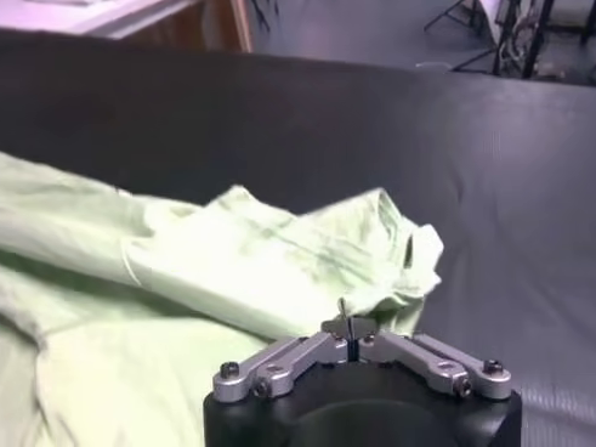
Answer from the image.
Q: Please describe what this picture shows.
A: A robotic gripper with silver linkages is positioned at the edge of a crumpled pale green cloth lying on a dark surface, with a floor and some dark stands in the background.
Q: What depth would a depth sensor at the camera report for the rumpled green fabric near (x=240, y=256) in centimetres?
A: approximately 27.5 cm
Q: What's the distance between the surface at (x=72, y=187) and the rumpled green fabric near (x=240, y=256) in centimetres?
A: approximately 18.4 cm
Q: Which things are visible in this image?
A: Visible are a gripper, a pale green cloth, a dark covered surface, and some dark stands or legs in the background.
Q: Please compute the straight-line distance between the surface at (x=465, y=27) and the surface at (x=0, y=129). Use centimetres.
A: approximately 322.6 cm
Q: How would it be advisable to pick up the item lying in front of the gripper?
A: It would be advisable to pinch a raised fold between the fingers and lift gently, since the item is soft and flexible.
